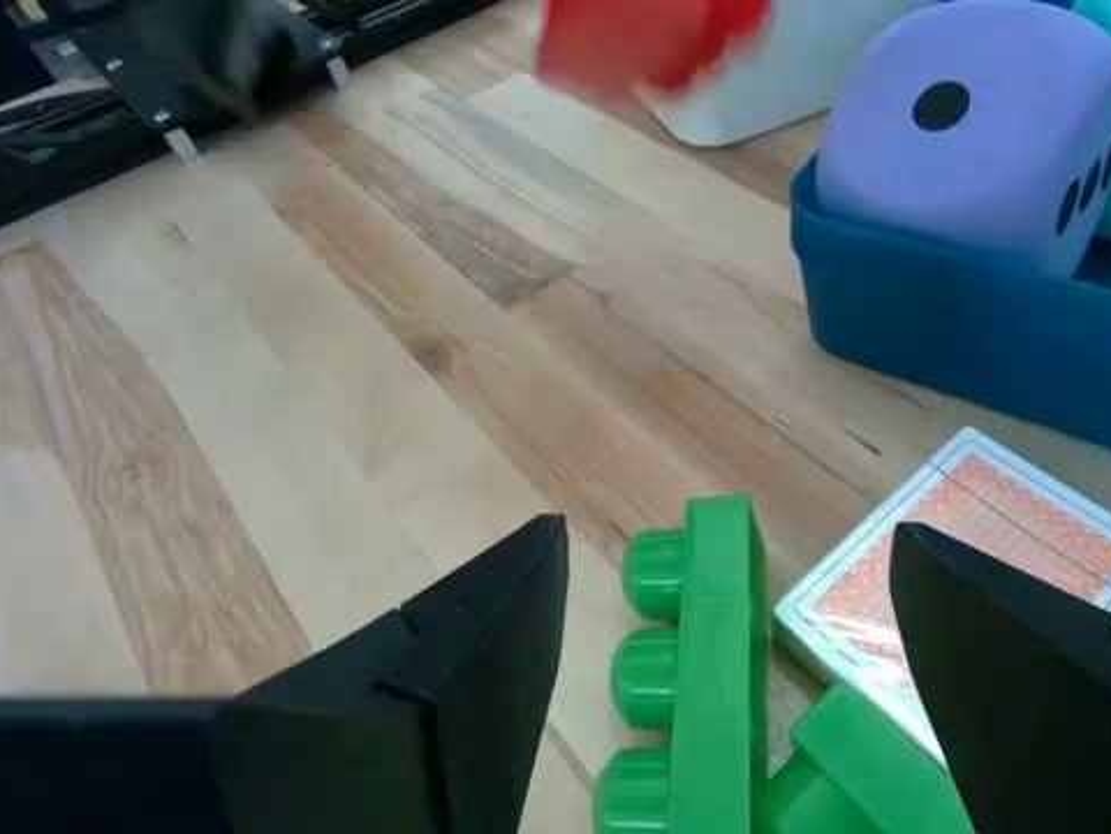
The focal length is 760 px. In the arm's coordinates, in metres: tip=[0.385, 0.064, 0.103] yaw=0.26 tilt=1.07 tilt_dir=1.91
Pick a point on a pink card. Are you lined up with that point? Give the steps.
Pink card: at (975, 494)
Going straight down, the gripper lands at: (764, 747)
Error right in the image: about 0.069 m
Error up in the image: about 0.073 m
Image right, in the arm's axes = (cos(yaw), sin(yaw)) = (cos(0.26), sin(0.26)) = (0.966, 0.257)
Image up, in the arm's axes = (-sin(yaw), cos(yaw)) = (-0.257, 0.966)
Move = error right * image right + error up * image up = 0.069 * (0.966, 0.257) + 0.073 * (-0.257, 0.966) = (0.048, 0.088) m
Goal = tip + move = (0.385, 0.064) + (0.048, 0.088) = (0.433, 0.152) m
Distance to move = sqrt(0.048^2 + 0.088^2) = 0.100 m
Lined up (within 0.02 m)? 0.100 >= 0.02, so no
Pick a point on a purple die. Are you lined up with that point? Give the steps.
Purple die: at (975, 128)
Going straight down, the gripper lands at: (764, 747)
Error right in the image: about 0.080 m
Error up in the image: about 0.156 m
Image right, in the arm's axes = (cos(yaw), sin(yaw)) = (cos(0.26), sin(0.26)) = (0.966, 0.257)
Image up, in the arm's axes = (-sin(yaw), cos(yaw)) = (-0.257, 0.966)
Move = error right * image right + error up * image up = 0.080 * (0.966, 0.257) + 0.156 * (-0.257, 0.966) = (0.037, 0.171) m
Goal = tip + move = (0.385, 0.064) + (0.037, 0.171) = (0.422, 0.235) m
Distance to move = sqrt(0.037^2 + 0.171^2) = 0.175 m
Lined up (within 0.02 m)? 0.175 >= 0.02, so no
